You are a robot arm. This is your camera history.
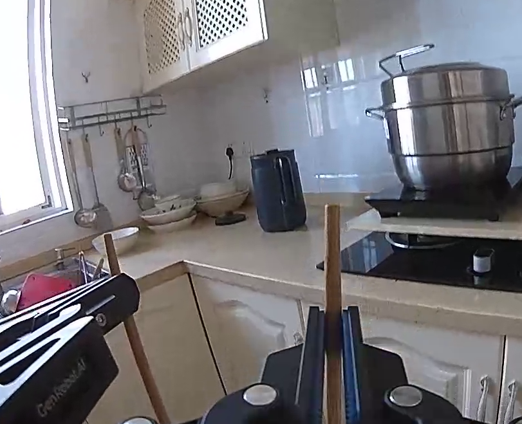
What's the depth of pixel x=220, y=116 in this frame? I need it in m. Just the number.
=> 1.7
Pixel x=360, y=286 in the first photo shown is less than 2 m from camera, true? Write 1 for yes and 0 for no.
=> 1
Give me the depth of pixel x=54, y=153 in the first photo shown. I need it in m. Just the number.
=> 1.4
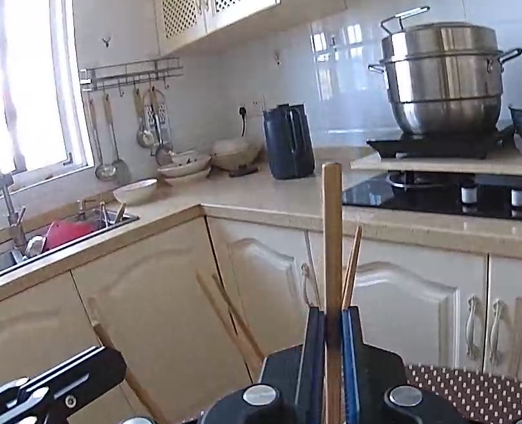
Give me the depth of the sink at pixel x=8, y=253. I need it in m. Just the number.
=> 1.2
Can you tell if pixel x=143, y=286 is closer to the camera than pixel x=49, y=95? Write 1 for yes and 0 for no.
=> 1
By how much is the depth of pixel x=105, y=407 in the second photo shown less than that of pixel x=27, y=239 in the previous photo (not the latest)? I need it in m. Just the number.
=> 0.3
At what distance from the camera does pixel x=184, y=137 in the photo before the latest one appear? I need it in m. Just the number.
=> 1.7
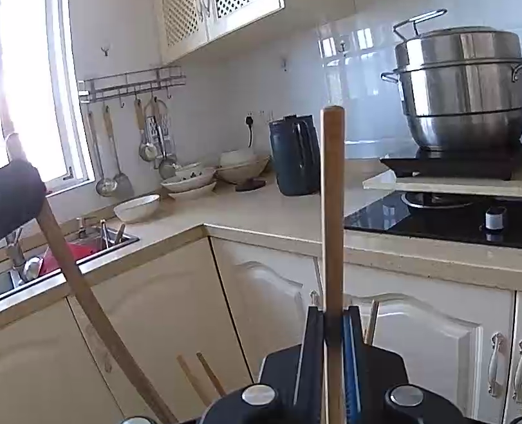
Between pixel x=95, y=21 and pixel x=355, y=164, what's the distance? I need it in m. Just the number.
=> 1.2
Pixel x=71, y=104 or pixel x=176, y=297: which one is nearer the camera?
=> pixel x=176, y=297
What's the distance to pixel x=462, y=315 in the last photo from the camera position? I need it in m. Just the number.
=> 0.6
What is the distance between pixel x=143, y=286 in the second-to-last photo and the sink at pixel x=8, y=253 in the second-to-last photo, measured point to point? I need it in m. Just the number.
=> 0.6
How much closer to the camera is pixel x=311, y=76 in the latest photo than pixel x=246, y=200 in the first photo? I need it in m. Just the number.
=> 0.3
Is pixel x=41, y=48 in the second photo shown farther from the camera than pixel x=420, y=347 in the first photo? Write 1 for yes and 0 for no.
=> 1
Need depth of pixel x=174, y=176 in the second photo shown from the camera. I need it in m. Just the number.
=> 1.5
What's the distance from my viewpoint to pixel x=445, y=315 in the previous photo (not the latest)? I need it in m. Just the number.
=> 0.7
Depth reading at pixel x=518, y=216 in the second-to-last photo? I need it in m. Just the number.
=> 0.6
